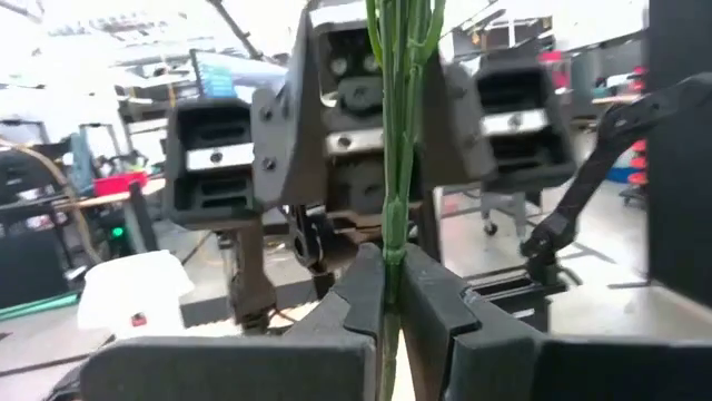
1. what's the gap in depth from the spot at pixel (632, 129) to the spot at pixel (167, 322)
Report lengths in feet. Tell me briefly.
It's 5.4 feet deeper.
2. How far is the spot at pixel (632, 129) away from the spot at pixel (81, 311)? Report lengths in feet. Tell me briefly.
approx 8.8 feet
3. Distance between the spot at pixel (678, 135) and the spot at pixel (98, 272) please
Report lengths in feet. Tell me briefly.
roughly 10.9 feet
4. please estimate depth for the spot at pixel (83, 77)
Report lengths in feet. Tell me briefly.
That's 14.8 feet.
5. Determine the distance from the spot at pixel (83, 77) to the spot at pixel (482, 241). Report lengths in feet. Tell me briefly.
Somewhere around 16.8 feet.
